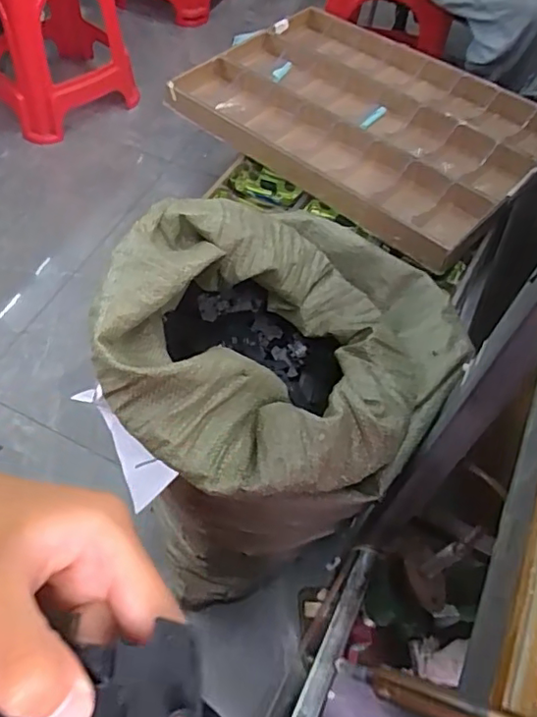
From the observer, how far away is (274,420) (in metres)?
0.571

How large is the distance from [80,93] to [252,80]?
650 millimetres

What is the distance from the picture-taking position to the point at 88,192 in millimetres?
1463

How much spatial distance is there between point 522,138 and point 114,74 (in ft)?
3.445

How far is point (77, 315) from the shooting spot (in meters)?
1.178

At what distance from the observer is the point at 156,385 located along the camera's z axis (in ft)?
1.692

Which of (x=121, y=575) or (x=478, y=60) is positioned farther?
(x=478, y=60)

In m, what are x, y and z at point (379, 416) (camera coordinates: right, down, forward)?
(0.108, 0.056, 0.597)

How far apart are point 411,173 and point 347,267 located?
0.376 metres

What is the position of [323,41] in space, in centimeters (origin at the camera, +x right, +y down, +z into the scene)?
(12.2, -72.6, 130.2)

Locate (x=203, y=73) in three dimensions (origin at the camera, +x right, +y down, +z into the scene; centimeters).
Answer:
(-13.8, -60.3, 117.4)

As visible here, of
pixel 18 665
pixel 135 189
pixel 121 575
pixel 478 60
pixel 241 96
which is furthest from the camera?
pixel 135 189

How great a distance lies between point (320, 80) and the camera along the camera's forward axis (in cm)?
120.7

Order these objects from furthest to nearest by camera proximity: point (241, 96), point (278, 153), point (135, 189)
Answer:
1. point (135, 189)
2. point (241, 96)
3. point (278, 153)

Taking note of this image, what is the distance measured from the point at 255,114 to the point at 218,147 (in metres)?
0.335

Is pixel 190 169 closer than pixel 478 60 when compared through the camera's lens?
No

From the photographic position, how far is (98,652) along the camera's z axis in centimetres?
15.9

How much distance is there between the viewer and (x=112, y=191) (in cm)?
146.9

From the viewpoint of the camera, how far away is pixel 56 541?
17.0cm

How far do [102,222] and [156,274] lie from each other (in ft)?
2.982

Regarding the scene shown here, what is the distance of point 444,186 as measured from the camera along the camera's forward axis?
3.328 feet

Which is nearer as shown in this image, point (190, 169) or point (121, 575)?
point (121, 575)

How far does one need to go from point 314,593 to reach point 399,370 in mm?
446
